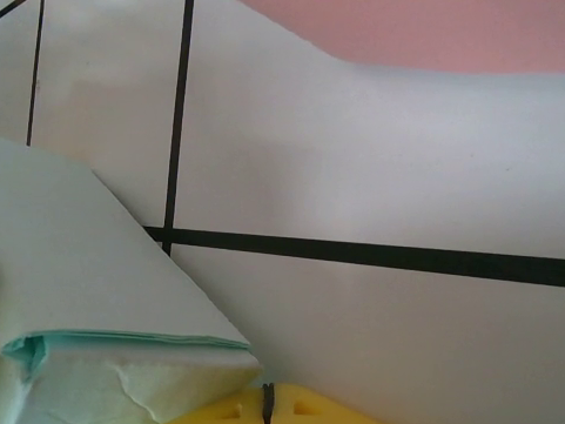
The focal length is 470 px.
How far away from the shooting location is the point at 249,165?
10.8 cm

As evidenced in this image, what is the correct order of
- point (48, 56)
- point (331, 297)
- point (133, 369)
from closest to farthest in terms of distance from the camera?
point (133, 369)
point (331, 297)
point (48, 56)

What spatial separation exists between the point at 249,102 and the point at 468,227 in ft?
0.19

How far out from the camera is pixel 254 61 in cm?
11.1

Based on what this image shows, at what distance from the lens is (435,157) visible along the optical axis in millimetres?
81

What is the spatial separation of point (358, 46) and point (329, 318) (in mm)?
50

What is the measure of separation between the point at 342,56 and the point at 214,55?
0.04 m

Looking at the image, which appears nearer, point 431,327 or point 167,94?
point 431,327

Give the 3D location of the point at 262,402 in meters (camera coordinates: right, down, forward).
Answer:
(-0.004, 0.033, 0.079)

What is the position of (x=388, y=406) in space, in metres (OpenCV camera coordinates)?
(0.019, 0.034, 0.080)

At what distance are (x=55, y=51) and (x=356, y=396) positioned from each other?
6.75 inches

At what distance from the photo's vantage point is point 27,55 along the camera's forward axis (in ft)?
0.65

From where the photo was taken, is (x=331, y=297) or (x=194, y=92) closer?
(x=331, y=297)

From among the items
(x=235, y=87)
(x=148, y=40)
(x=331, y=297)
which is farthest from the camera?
(x=148, y=40)

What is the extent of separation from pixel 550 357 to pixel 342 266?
37 millimetres

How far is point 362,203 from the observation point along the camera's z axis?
0.291 feet

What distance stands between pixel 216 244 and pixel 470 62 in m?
0.07

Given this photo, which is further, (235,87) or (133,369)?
(235,87)

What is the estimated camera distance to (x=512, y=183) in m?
0.07

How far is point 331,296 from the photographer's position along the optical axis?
0.09 meters

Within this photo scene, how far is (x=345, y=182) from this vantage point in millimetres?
91

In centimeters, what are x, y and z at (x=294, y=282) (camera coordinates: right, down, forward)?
(0.2, 1.5, 9.6)

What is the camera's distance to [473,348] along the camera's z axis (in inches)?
2.88
